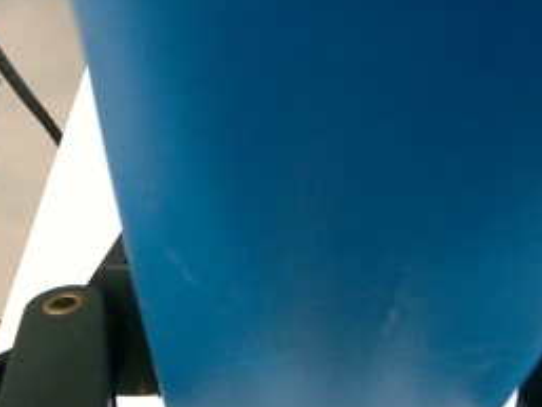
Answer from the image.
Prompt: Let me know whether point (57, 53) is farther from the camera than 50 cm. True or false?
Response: true

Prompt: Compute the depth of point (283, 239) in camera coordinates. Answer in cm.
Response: 4.8 cm

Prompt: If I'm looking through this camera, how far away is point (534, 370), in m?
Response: 0.072 m

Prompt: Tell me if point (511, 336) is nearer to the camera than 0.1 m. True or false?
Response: true

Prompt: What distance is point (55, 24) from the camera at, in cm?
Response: 110.0 cm

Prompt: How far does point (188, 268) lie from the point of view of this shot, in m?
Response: 0.053 m

